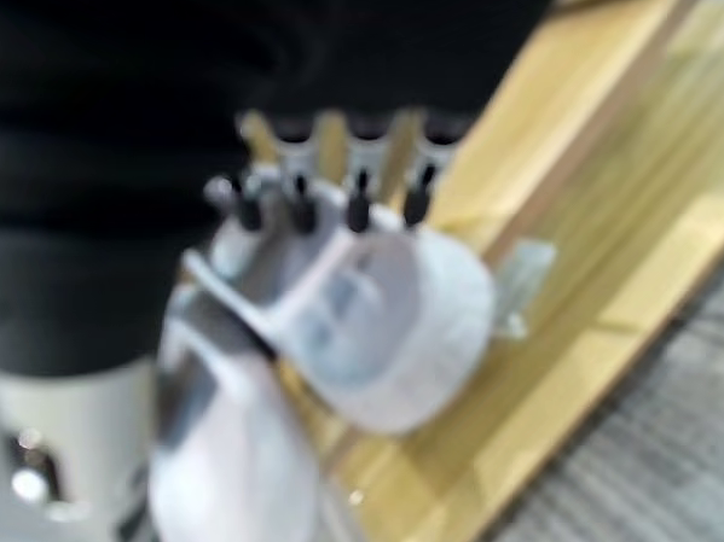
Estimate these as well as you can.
Operator: What's the depth to the point at (590, 530)? Reply in plain English.
Robot: The point at (590, 530) is at a depth of 36.5 centimeters.
Operator: Which is closer to the camera if you compare the point at (676, 10) and the point at (690, 514)? Reply in plain English.
Robot: Comparing the point at (676, 10) with the point at (690, 514), the nearer to the camera is the point at (676, 10).
Operator: Pick the farther one: the point at (146, 430) or the point at (503, 76). Reply in plain English.
Robot: Ranking the point at (146, 430) and the point at (503, 76) by depth, the farther comes out as the point at (146, 430).
Operator: Would you say the point at (378, 33) lies more than 10 centimeters from where the camera is?
Robot: nope
Operator: What is the depth value of the point at (82, 394)? Reply in plain English.
Robot: Relative to the camera, the point at (82, 394) sits at a depth of 10.4 centimeters.
